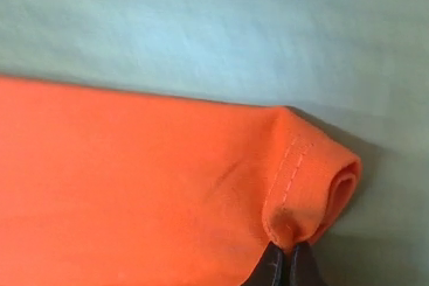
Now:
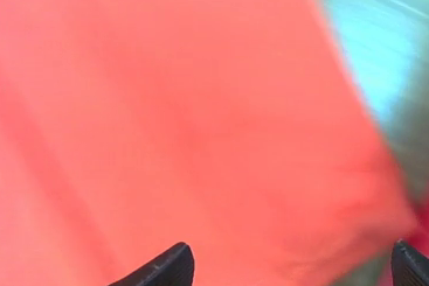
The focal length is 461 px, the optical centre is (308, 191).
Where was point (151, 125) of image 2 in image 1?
out of view
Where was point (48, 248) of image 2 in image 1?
out of view
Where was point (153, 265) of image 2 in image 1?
on the gripper
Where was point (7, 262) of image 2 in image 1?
out of view
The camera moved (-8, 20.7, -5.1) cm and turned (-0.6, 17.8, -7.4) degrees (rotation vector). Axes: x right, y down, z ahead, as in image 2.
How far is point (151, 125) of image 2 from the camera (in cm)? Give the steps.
Match in image 1: out of view, so can't triangulate
Depth by eye ≈ 23.1 cm
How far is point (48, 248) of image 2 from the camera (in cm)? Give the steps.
Match in image 1: out of view, so can't triangulate
Depth by eye ≈ 24.3 cm
